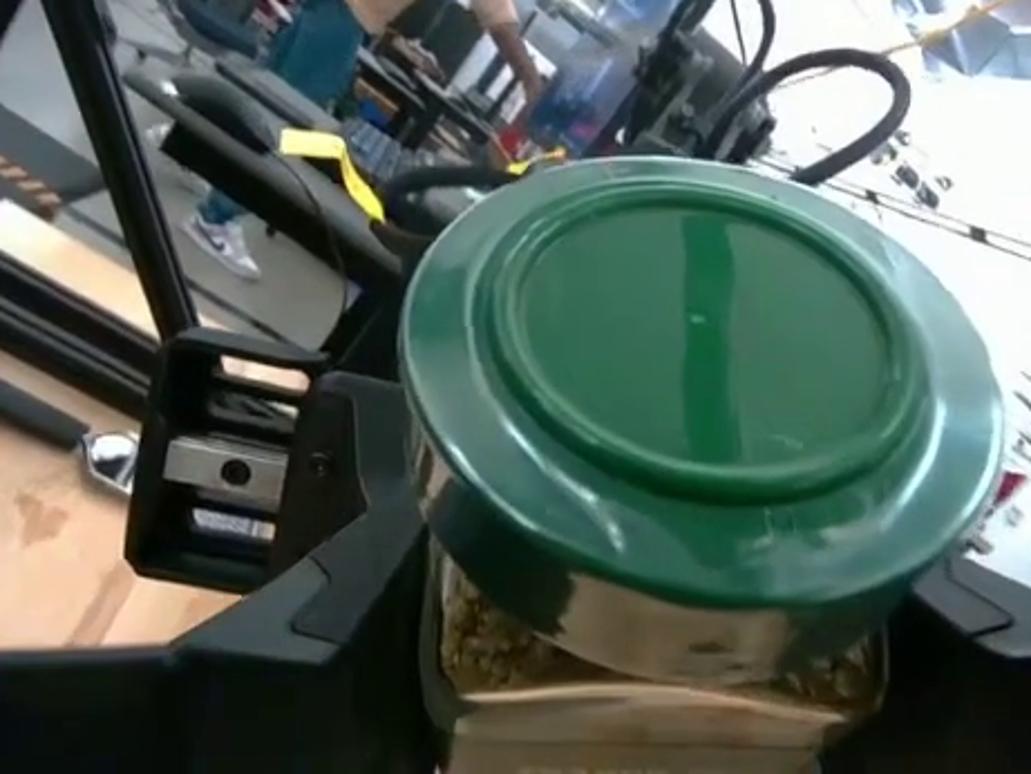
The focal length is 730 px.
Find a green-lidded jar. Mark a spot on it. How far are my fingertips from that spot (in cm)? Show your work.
Where the fingertips would meet: pixel (611, 497), depth ≈ 10.9 cm
Green-lidded jar: pixel (696, 372), depth ≈ 6.2 cm
Ahead = object depth - fingertip depth = 6.2 - 10.9 = -4.7 cm
Right of the fingertips ≈ 0.3 cm
Down from the fingertips ≈ -1.9 cm
Distance = √(ahead² + right² + down²) = √((-4.7)² + 0.3² + (-1.9)²) = 5.1 cm
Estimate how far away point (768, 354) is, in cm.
6.4
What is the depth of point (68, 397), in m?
0.464
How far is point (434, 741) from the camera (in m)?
0.076
